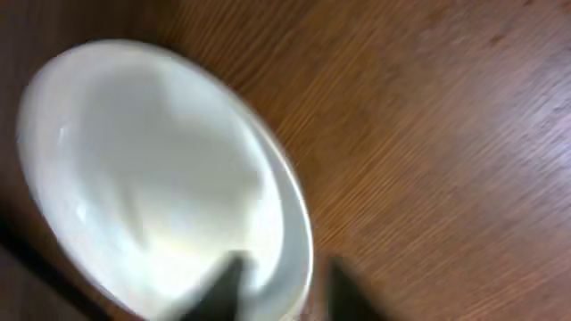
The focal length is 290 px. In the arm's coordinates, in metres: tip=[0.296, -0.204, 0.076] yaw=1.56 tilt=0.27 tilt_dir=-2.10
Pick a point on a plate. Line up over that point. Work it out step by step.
Plate: at (163, 184)
Going straight down, the gripper lands at: (317, 176)
Offset right in the image ≈ -0.109 m
Offset up in the image ≈ -0.016 m
Image right, in the arm's axes = (cos(yaw), sin(yaw)) = (cos(1.56), sin(1.56)) = (0.011, 1.000)
Image up, in the arm's axes = (-sin(yaw), cos(yaw)) = (-1.000, 0.011)
Move = offset right × image right + offset up × image up = -0.109 × (0.011, 1.000) + (-0.016) × (-1.000, 0.011) = (0.015, -0.109) m
New position = tip + move = (0.296, -0.204) + (0.015, -0.109) = (0.311, -0.313) m
Distance to move = √(0.015² + (-0.109)²) = 0.110 m
Lined up already (within 0.02 m)? 0.110 ≥ 0.02, so no
